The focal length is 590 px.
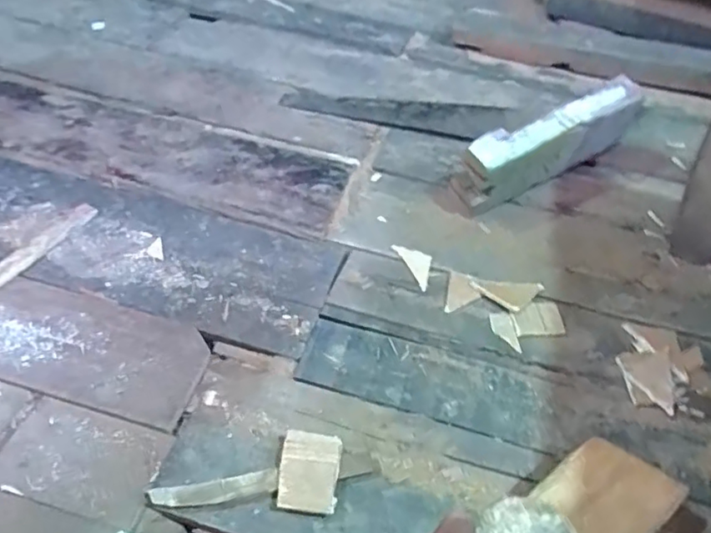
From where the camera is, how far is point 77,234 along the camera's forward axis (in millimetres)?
816

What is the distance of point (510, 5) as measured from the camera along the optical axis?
1307 millimetres

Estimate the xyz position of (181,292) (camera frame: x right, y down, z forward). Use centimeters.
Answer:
(-22.9, 3.4, 77.3)

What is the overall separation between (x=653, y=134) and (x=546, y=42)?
270mm

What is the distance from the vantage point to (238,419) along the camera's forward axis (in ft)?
2.193

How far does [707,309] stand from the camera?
81.6cm

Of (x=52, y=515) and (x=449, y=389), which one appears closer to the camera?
(x=52, y=515)

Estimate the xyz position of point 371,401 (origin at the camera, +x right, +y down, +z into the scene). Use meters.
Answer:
(0.019, 0.161, 0.697)

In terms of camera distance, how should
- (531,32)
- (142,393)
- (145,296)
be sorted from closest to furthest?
(142,393) < (145,296) < (531,32)

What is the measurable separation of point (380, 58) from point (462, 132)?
271 mm

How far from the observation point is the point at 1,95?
3.311 feet

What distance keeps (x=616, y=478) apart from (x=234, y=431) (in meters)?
0.406

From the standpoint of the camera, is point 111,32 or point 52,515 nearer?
point 52,515

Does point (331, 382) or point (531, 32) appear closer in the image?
point (331, 382)

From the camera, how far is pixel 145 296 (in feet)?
2.509

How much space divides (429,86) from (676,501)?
0.810m

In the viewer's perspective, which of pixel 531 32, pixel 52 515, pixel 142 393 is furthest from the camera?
pixel 531 32

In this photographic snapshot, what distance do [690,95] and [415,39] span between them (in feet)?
1.818

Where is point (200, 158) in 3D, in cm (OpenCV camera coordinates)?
(-24.6, -17.1, 93.9)

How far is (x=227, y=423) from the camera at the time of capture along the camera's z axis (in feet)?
2.174

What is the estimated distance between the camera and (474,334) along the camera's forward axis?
2.508 feet

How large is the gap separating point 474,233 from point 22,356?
62.4 cm

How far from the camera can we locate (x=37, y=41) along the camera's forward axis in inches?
44.86
